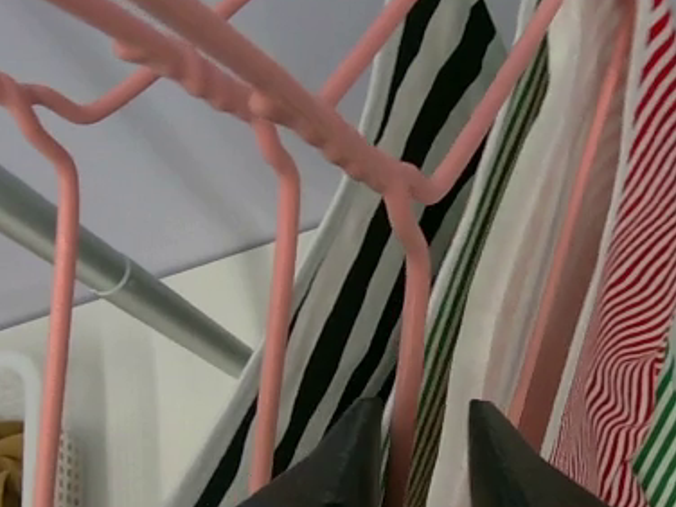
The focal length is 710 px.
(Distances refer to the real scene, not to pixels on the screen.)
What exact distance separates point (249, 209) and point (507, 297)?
397mm

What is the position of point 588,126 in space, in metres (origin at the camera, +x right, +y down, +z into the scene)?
(0.082, -0.042, 0.227)

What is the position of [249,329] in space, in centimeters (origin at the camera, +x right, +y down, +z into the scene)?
(-7.4, 6.6, 61.2)

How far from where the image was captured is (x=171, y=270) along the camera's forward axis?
25.93 inches

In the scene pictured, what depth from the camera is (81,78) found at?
1.465 feet

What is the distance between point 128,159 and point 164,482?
0.258 metres

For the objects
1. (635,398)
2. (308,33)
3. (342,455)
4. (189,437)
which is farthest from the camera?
(189,437)

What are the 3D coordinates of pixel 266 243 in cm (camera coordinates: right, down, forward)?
(-6.1, -0.8, 64.3)

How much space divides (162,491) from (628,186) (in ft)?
1.513

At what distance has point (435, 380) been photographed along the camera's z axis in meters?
0.205

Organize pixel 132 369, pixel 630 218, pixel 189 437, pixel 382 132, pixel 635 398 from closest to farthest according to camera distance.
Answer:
pixel 382 132, pixel 630 218, pixel 635 398, pixel 189 437, pixel 132 369

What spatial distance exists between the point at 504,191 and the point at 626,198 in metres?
0.067

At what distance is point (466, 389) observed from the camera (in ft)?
0.695

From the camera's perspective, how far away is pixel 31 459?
0.525m

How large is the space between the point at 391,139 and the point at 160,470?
430mm

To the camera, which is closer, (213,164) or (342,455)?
(342,455)

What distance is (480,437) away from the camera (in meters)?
0.116

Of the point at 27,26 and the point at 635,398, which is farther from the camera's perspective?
the point at 27,26

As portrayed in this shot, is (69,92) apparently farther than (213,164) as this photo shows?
No

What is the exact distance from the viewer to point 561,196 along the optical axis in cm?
22.6

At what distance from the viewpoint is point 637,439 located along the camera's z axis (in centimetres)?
40.2

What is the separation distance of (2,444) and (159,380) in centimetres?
12.6

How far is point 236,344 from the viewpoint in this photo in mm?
466
